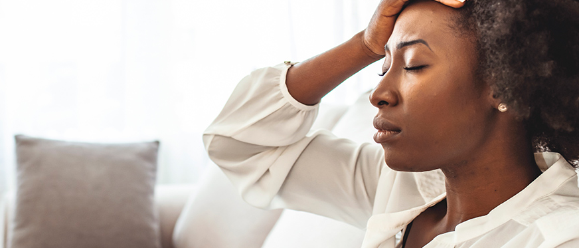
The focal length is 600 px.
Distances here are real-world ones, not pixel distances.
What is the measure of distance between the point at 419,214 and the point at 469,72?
317 millimetres

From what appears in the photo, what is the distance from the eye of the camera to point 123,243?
195 centimetres

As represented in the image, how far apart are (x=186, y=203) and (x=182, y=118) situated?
0.58m

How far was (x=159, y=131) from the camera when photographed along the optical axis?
8.73 feet

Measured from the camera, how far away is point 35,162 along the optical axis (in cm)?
200

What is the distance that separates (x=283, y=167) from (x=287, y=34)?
161 cm

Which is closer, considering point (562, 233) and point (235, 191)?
point (562, 233)

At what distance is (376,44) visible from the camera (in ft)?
3.24

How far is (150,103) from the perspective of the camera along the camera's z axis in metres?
2.63

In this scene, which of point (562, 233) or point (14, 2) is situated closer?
point (562, 233)

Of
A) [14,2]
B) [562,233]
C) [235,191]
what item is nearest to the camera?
[562,233]

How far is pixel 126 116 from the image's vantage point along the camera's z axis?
261cm

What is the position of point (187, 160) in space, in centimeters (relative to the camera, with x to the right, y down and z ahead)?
(-47, 17, 273)

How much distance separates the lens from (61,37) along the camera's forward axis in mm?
2553

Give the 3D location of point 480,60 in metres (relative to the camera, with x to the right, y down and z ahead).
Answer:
(0.26, -0.09, 0.81)

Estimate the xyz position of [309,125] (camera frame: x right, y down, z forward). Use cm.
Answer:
(4, 0, 116)

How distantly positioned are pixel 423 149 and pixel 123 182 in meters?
1.42

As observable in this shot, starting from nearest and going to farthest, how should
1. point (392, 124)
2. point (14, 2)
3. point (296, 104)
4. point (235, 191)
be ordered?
point (392, 124)
point (296, 104)
point (235, 191)
point (14, 2)

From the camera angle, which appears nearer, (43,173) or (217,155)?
(217,155)

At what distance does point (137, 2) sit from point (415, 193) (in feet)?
6.09

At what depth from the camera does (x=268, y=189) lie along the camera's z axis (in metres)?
1.17

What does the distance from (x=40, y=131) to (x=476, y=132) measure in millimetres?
2184

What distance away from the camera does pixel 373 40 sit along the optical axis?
0.99 m
